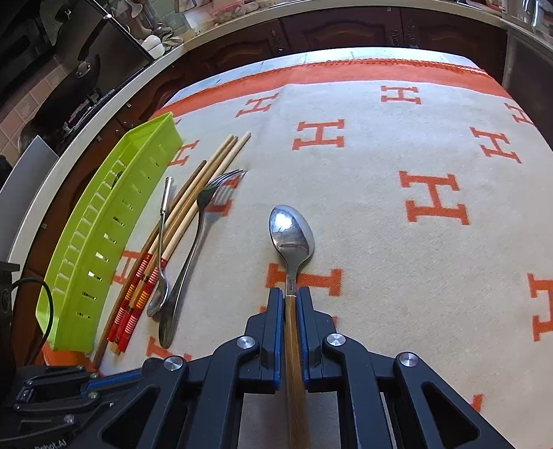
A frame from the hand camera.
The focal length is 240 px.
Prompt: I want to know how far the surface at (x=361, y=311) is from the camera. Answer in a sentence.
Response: Seen from the camera, the surface at (x=361, y=311) lies at a depth of 124mm.

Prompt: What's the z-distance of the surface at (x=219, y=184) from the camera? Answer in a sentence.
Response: Measured from the camera, the surface at (x=219, y=184) is 213mm away.

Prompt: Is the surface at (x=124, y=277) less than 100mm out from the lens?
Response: no

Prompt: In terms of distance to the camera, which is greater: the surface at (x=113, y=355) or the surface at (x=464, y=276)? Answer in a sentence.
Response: Of the surface at (x=113, y=355) and the surface at (x=464, y=276), the more distant from the viewpoint is the surface at (x=113, y=355).

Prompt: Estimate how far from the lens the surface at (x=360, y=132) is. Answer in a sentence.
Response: From where the picture was taken, the surface at (x=360, y=132) is about 207mm away.

